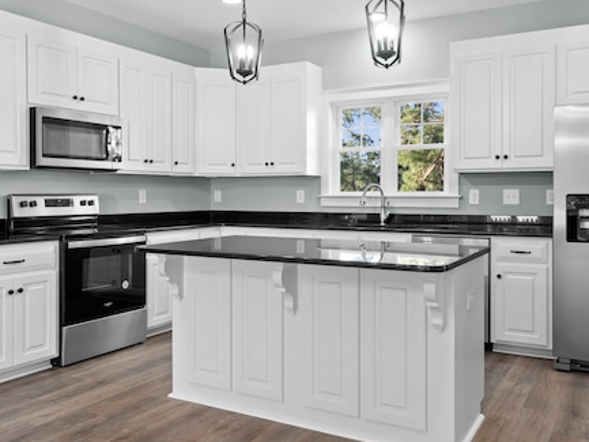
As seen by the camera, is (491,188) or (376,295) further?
(491,188)

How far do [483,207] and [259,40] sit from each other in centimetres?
260

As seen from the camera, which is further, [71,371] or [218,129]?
[218,129]

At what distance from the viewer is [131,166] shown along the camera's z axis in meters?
4.84

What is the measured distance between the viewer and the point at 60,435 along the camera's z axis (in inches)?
111

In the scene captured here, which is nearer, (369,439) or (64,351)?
(369,439)

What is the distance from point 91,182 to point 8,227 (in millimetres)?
875

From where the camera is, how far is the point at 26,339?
3693 millimetres

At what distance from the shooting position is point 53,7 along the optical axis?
4424 mm

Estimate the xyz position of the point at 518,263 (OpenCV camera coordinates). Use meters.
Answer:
(1.62, 0.30, 4.03)

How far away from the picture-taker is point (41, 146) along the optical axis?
13.1ft

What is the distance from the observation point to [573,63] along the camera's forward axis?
3.99 metres

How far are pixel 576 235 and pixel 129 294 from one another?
3.25 meters

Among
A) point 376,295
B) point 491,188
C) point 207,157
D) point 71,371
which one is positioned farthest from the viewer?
point 207,157

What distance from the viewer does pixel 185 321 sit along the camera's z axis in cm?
324

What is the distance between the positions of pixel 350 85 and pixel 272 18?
0.94m

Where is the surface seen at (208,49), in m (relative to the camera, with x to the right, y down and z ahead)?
(-0.92, -1.84, 6.04)

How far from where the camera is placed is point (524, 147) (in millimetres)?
4208

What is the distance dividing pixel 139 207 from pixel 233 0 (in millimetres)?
2059

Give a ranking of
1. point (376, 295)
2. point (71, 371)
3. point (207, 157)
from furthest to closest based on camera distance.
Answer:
point (207, 157) → point (71, 371) → point (376, 295)

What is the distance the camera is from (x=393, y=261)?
2376 mm

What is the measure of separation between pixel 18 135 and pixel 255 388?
2.40 metres

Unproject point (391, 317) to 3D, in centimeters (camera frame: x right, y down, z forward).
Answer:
(45, 44, 260)
